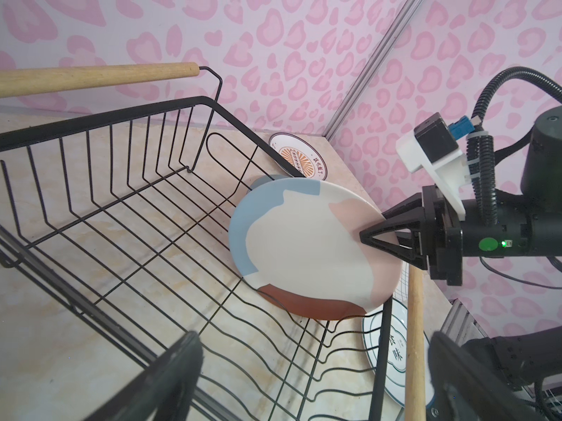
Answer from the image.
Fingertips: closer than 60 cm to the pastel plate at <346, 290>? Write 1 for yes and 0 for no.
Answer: 1
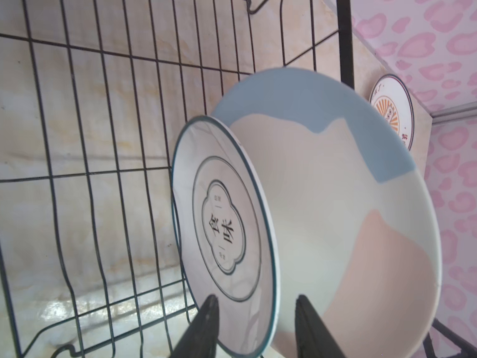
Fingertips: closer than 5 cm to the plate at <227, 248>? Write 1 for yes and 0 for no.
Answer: 0
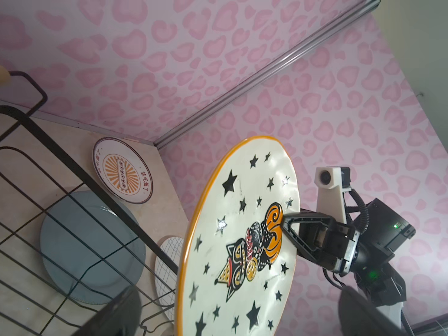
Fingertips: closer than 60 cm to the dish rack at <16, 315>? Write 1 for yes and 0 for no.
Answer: 1
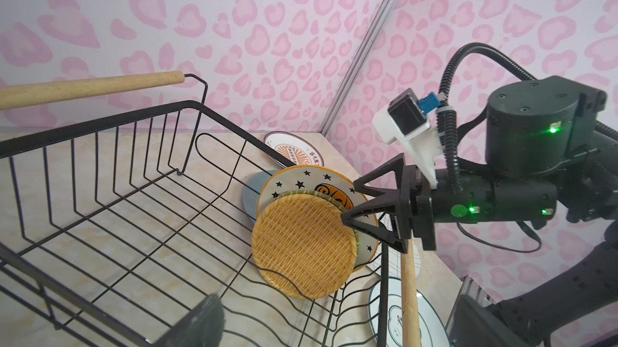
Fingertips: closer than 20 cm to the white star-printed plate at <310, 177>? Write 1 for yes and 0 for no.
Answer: 0
